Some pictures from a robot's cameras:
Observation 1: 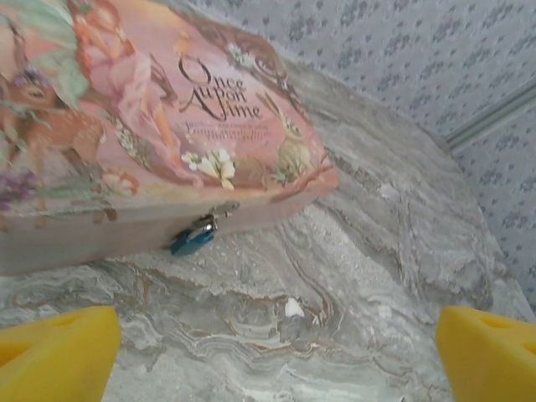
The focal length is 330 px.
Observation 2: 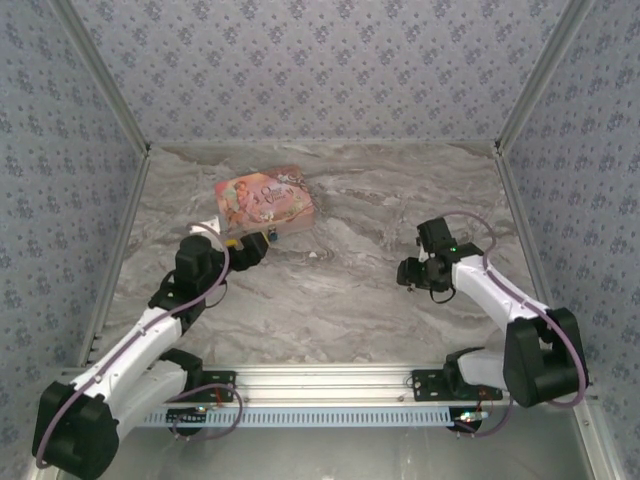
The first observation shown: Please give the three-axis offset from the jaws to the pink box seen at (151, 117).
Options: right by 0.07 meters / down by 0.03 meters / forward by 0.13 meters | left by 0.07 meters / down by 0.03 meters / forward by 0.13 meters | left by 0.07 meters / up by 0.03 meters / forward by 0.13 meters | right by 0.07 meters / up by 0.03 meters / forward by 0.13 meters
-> left by 0.07 meters / up by 0.03 meters / forward by 0.13 meters
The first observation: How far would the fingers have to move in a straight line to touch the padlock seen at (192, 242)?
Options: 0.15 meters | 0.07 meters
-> 0.15 meters
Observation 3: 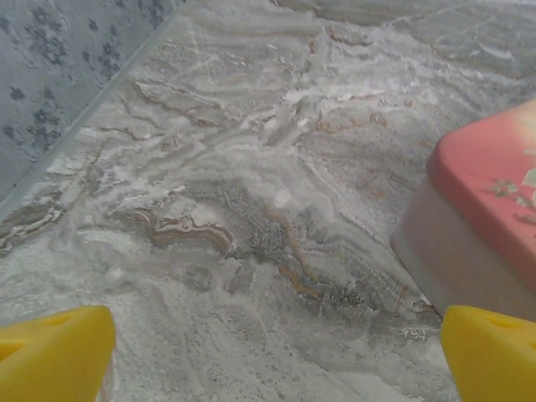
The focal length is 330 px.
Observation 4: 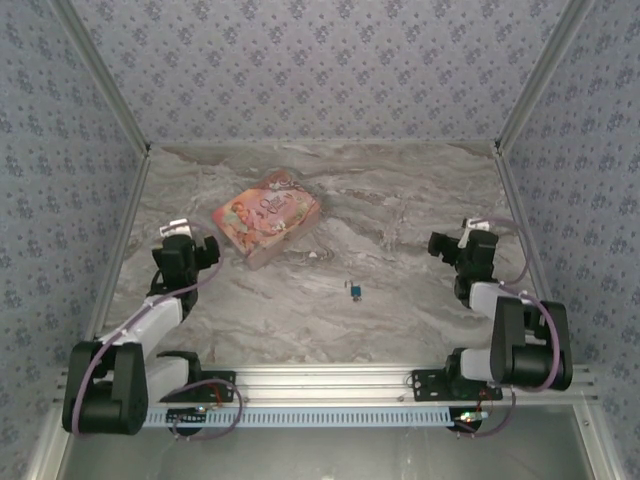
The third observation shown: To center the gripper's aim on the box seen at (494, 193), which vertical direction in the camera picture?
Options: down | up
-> up
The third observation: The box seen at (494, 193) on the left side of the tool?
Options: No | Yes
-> No
